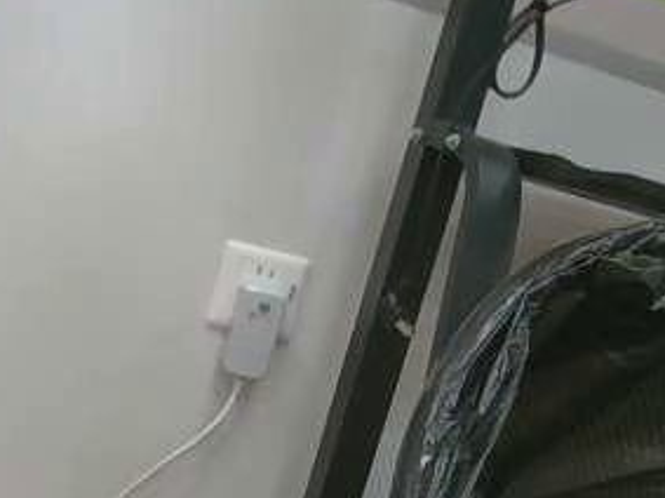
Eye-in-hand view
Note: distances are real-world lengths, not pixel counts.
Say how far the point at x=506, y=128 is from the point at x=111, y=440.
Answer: 19.6 in or so.
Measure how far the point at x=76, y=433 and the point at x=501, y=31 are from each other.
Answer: I get 21.1 in.
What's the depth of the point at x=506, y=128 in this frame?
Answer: About 36.7 in.
